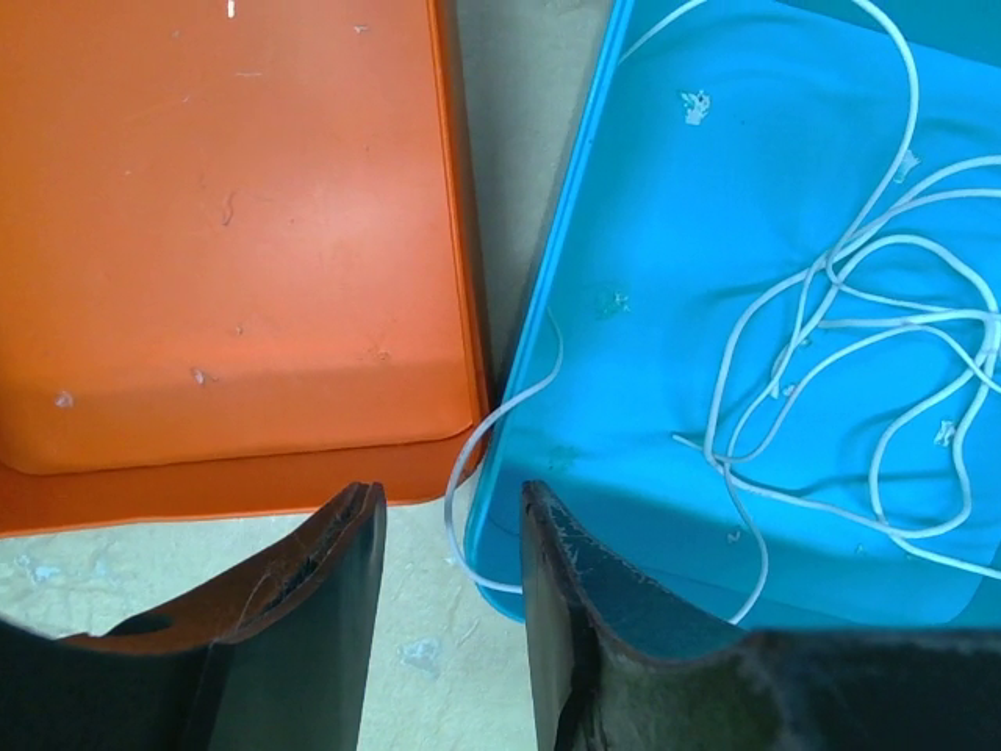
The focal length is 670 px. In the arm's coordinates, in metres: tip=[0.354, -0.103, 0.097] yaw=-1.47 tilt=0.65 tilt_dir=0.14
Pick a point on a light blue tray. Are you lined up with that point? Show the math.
Light blue tray: at (703, 207)
Where the gripper would land, going straight down: (457, 459)
Error right in the image ~ 0.073 m
Error up in the image ~ 0.067 m
Image right, in the arm's axes = (cos(yaw), sin(yaw)) = (cos(-1.47), sin(-1.47)) = (0.101, -0.995)
Image up, in the arm's axes = (-sin(yaw), cos(yaw)) = (0.995, 0.101)
Move = error right * image right + error up * image up = 0.073 * (0.101, -0.995) + 0.067 * (0.995, 0.101) = (0.074, -0.066) m
Target = tip + move = (0.354, -0.103) + (0.074, -0.066) = (0.428, -0.169) m
Length of the move = sqrt(0.074**2 + (-0.066)**2) = 0.099 m
Lined up (within 0.02 m)? 0.099 >= 0.02, so no
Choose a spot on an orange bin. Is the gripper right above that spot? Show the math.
Orange bin: at (146, 305)
Where the gripper would land, going straight down: (457, 459)
Error right in the image ~ -0.107 m
Error up in the image ~ 0.034 m
Image right, in the arm's axes = (cos(yaw), sin(yaw)) = (cos(-1.47), sin(-1.47)) = (0.101, -0.995)
Image up, in the arm's axes = (-sin(yaw), cos(yaw)) = (0.995, 0.101)
Move = error right * image right + error up * image up = -0.107 * (0.101, -0.995) + 0.034 * (0.995, 0.101) = (0.023, 0.110) m
Target = tip + move = (0.354, -0.103) + (0.023, 0.110) = (0.377, 0.007) m
Length of the move = sqrt(0.023**2 + 0.110**2) = 0.112 m
Lined up (within 0.02 m)? 0.112 >= 0.02, so no
